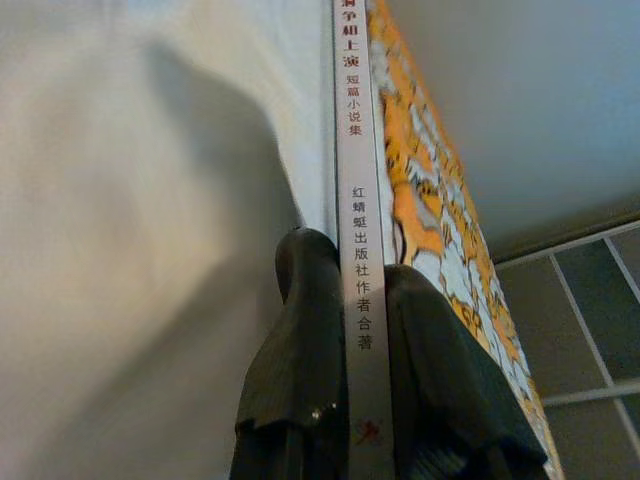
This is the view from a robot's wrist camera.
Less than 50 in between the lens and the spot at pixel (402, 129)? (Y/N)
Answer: Y
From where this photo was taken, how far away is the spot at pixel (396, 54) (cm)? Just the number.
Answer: 93.1
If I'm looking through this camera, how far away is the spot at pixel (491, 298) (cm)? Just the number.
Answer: 89.1
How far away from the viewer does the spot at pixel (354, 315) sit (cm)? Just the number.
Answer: 7.8
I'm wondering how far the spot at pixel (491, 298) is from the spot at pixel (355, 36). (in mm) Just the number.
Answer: 877
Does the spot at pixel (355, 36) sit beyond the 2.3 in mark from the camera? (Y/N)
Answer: Y
